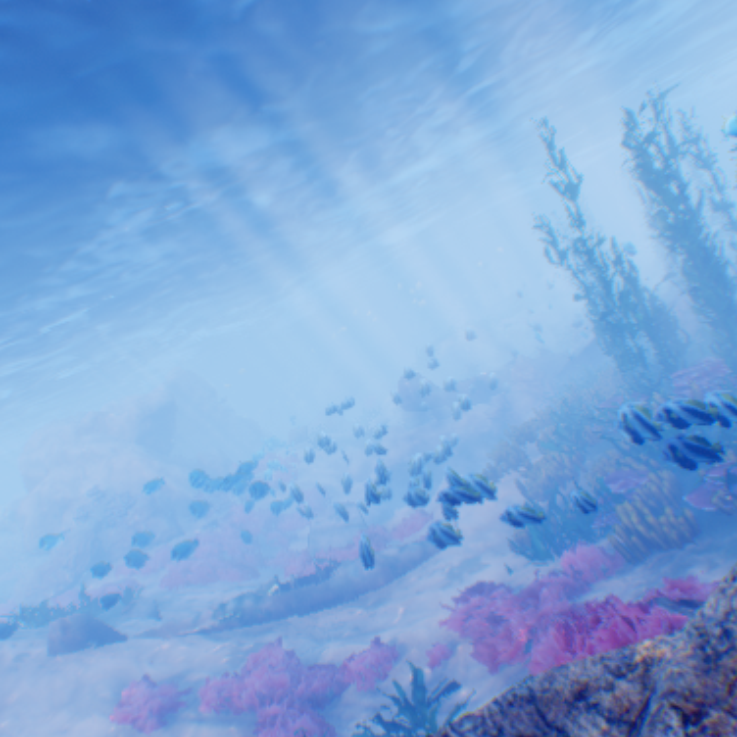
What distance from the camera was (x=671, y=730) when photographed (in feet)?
8.65

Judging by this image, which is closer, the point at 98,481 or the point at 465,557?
the point at 465,557

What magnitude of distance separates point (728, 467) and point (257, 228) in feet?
75.9

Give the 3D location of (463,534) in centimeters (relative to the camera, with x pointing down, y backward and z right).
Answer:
(440, -1660, 244)

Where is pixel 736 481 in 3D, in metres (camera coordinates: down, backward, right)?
(1.78, -10.15, 5.68)

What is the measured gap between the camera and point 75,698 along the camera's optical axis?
13.2 meters

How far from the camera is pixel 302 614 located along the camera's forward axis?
1549cm

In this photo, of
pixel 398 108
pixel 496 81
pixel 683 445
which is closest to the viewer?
pixel 683 445

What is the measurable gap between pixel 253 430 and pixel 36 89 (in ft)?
117

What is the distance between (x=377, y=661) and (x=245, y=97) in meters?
13.8

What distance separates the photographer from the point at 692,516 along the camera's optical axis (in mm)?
11345

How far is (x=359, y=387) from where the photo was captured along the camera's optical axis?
56.7 m

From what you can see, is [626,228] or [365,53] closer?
[365,53]

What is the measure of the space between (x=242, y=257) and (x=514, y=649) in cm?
2716

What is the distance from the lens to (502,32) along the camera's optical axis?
68.4 feet

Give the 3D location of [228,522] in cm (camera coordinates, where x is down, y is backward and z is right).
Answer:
(653, -2585, -598)

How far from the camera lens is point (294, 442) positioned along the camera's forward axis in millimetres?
39561

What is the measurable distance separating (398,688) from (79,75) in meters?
12.7

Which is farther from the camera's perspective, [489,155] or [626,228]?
[626,228]

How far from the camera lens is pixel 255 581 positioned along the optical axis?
64.3 feet

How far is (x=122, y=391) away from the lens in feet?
214

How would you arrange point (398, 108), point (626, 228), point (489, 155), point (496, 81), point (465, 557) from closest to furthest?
point (465, 557) < point (398, 108) < point (496, 81) < point (489, 155) < point (626, 228)

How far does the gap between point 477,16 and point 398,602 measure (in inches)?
642
